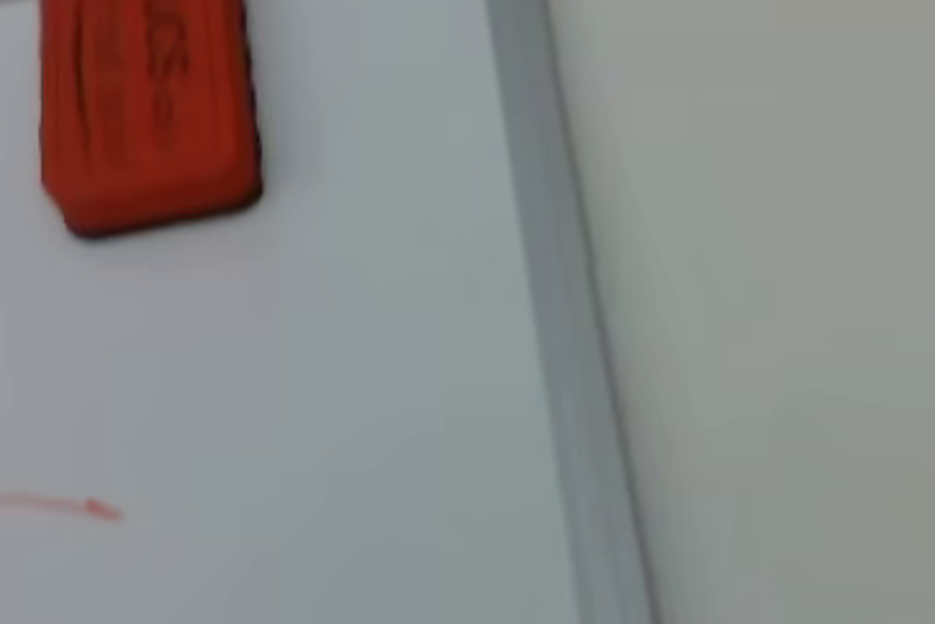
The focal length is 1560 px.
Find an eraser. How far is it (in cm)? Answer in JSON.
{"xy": [150, 70], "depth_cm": 44.6}
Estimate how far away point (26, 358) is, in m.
0.422
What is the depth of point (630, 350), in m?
0.406
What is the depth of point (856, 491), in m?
0.381
